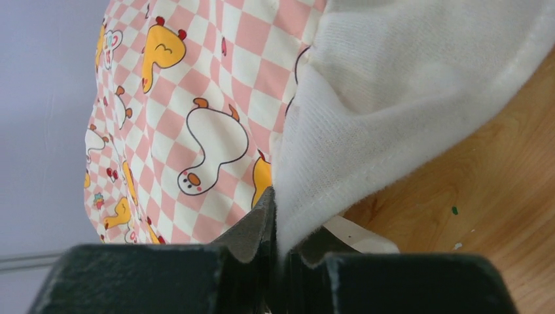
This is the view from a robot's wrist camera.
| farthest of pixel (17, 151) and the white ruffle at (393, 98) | Pixel (17, 151). |
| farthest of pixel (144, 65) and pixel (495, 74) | Pixel (144, 65). |
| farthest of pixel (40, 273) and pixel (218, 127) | Pixel (40, 273). |
